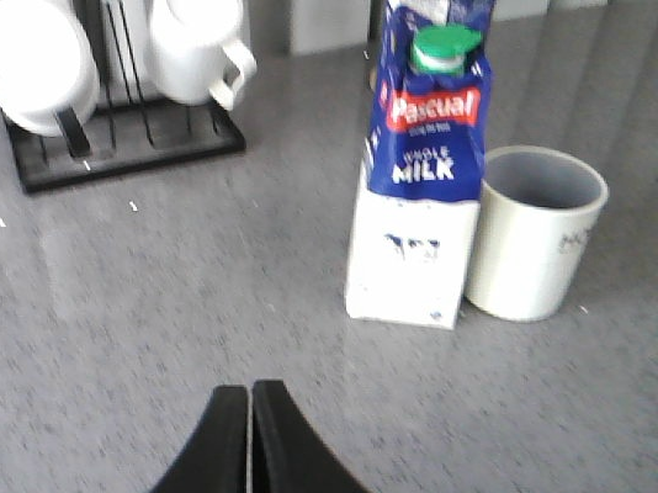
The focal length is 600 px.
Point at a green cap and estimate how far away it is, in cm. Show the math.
Pixel: (440, 48)
Opposite edges: (412, 49), (471, 49)
Size in the image = 471 - 412 = 59 px
Actual size ≈ 3.1 cm
Distance = focal length · actual size / size in the image = 600 · 3.1 / 59 = 31.5 cm
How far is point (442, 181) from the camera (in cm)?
36.6
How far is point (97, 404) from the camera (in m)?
0.39
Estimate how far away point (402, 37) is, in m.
0.35
